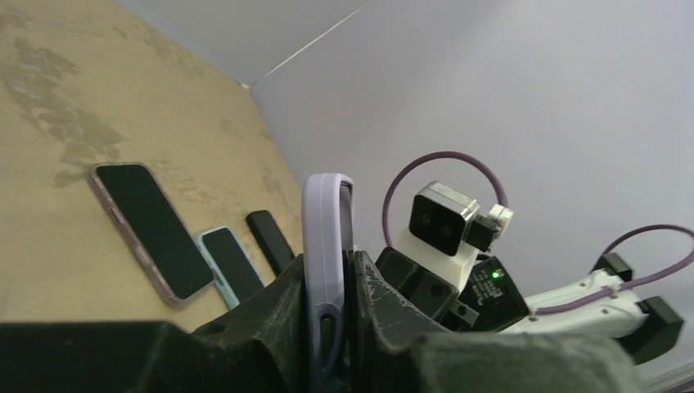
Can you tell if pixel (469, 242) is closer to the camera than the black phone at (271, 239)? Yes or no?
yes
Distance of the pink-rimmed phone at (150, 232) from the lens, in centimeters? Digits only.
33.1
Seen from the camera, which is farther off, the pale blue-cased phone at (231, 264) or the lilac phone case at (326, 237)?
pale blue-cased phone
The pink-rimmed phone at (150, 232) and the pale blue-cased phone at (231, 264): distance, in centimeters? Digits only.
10.7
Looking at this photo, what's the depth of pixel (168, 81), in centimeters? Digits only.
53.5
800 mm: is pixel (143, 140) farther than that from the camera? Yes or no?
no
